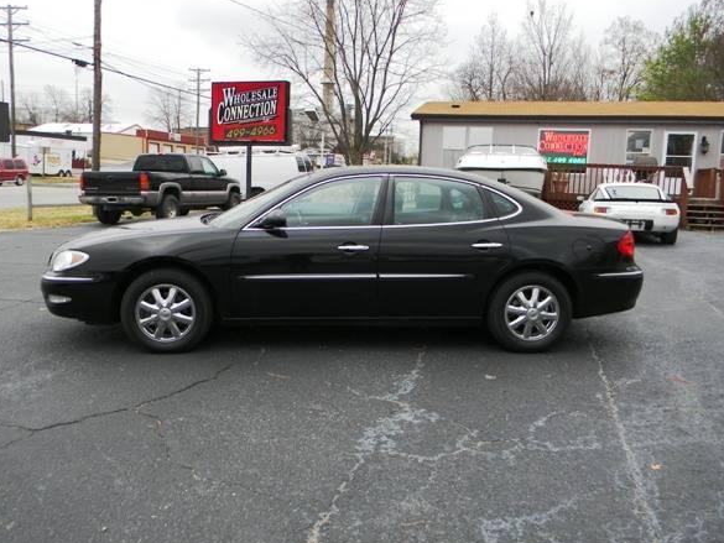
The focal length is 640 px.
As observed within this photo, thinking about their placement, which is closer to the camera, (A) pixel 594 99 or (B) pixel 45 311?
(B) pixel 45 311

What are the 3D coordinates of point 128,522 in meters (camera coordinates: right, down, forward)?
(-0.99, 1.06, 2.70)

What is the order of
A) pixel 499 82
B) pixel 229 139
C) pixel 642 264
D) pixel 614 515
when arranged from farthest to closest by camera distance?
1. pixel 499 82
2. pixel 229 139
3. pixel 642 264
4. pixel 614 515

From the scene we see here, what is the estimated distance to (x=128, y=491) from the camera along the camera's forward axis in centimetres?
295

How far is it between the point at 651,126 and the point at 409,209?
727 inches

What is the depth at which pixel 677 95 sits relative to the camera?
3664 cm

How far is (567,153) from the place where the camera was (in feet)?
70.6

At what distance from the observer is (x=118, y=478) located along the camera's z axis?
3068mm

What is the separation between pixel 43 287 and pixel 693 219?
17016 mm

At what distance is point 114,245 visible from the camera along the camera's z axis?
494cm

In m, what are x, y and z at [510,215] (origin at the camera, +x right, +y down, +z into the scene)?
(1.21, -0.45, 5.24)

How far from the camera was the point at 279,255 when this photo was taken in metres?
4.95

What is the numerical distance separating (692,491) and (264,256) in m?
3.19

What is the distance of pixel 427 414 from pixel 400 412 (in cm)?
17

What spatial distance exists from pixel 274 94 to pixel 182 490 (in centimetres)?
1314

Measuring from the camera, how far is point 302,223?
510cm

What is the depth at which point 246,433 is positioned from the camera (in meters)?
3.60

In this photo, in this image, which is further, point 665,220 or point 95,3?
point 95,3

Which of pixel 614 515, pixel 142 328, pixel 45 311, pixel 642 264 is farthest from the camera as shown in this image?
pixel 642 264

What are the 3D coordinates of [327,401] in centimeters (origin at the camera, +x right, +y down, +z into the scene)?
(-22, 83, 411)

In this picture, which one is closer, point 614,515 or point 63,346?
point 614,515

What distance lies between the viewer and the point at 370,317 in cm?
510

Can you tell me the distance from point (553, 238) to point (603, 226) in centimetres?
53
